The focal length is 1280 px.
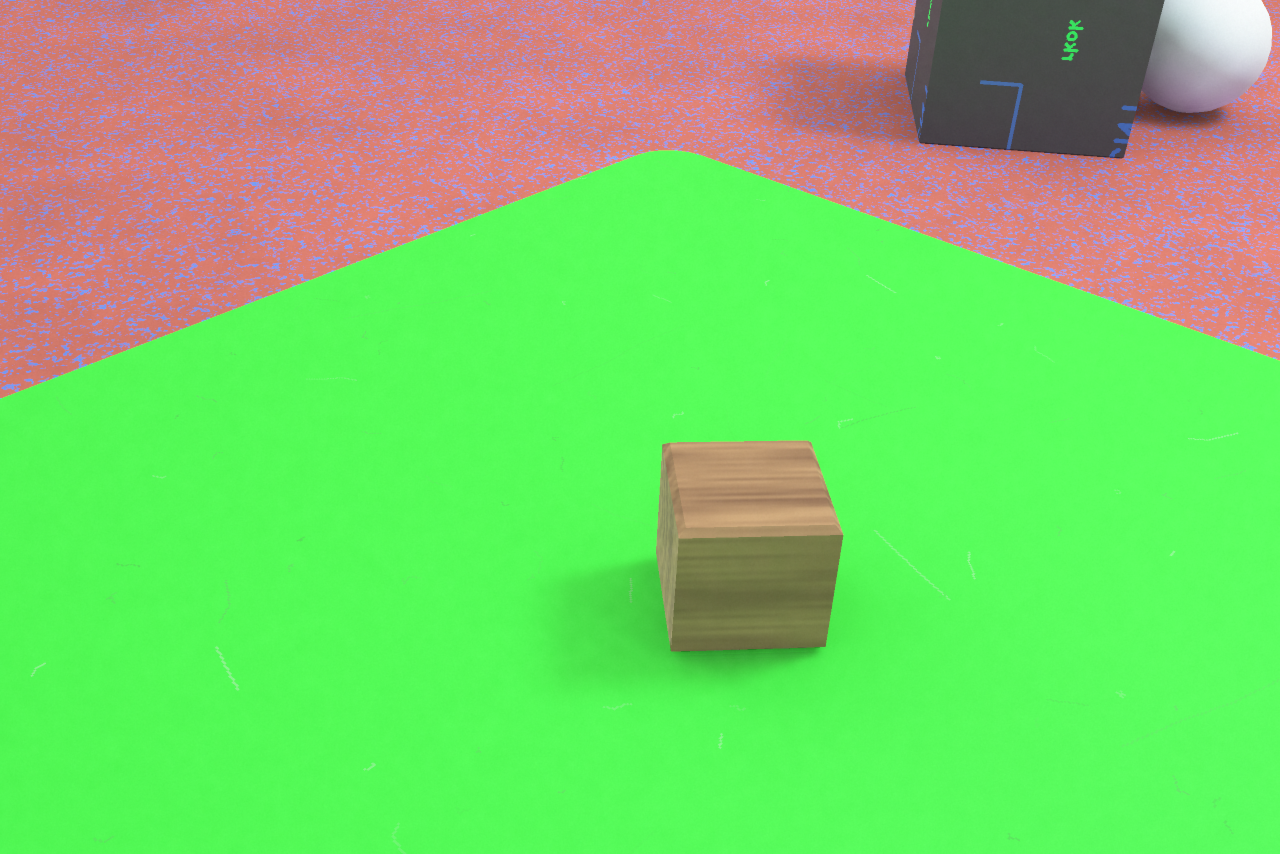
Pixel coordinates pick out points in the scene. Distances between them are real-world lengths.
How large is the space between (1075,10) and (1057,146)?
2.11 inches

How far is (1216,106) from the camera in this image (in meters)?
0.55

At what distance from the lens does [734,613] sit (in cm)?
25.8

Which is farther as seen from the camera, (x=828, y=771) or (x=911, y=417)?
(x=911, y=417)

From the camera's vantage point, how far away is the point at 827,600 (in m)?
0.26

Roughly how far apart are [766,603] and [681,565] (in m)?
0.02

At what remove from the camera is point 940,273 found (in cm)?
41.7

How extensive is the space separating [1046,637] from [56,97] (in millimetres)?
448

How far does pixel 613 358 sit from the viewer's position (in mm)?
363

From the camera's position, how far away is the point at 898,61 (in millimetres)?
609

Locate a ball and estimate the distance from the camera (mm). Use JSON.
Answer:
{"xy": [1207, 53], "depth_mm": 526}

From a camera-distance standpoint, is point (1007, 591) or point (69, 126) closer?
point (1007, 591)

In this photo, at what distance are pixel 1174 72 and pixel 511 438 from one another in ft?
1.19

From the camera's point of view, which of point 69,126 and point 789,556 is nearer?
point 789,556

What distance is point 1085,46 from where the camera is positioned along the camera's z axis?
1.608ft

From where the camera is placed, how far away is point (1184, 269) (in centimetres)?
42.9

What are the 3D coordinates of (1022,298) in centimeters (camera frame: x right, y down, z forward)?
(12.1, -4.1, 40.5)

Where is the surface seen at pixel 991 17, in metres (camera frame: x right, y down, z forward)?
(0.134, -0.156, 0.488)
